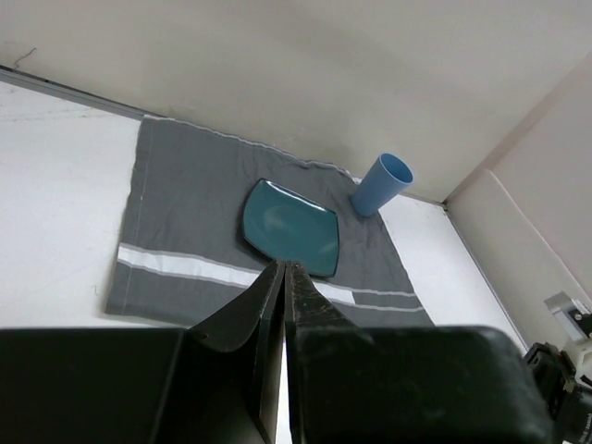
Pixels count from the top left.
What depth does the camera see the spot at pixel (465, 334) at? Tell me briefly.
The camera is 1.3 inches from the spot at pixel (465, 334).
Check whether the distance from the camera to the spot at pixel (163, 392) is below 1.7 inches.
Yes.
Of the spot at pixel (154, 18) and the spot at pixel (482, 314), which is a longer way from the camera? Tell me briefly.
Probably the spot at pixel (482, 314).
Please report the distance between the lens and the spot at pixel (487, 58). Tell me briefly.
Looks like 29.5 inches.
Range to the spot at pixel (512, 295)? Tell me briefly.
Approximately 34.4 inches.
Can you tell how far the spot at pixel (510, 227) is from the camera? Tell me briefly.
About 35.8 inches.
